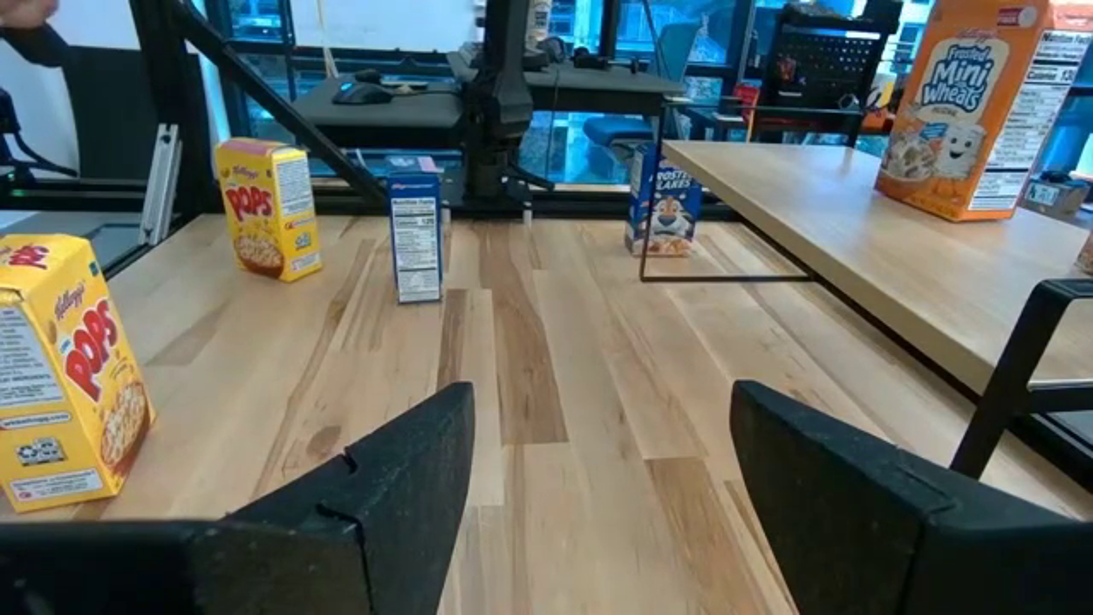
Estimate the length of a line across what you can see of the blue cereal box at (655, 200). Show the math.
Physical size ≈ 7.8 cm
Edges: (630, 198), (698, 204)
Size in pixels = √((698 - 630)² + (204 - 198)²) = 68 px
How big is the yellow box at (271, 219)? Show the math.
Physical size ≈ 12.9 cm
Edges: (258, 141), (281, 279)
Size in pixels = √((281 - 258)² + (279 - 141)²) = 140 px
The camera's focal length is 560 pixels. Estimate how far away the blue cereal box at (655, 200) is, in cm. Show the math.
Distance = focal length × physical size / size in pixels = 560 × 7.8 / 68 = 64.2 cm
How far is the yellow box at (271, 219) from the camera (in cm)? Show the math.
Distance = focal length × physical size / size in pixels = 560 × 12.9 / 140 = 51.6 cm
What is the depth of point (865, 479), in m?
0.067
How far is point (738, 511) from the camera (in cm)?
31.5
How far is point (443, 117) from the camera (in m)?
1.074
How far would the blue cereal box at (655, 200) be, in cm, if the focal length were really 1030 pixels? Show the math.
Distance = focal length × physical size / size in pixels = 1030 × 7.8 / 68 = 118.1 cm
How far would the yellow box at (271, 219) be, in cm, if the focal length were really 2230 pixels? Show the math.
Distance = focal length × physical size / size in pixels = 2230 × 12.9 / 140 = 205.5 cm
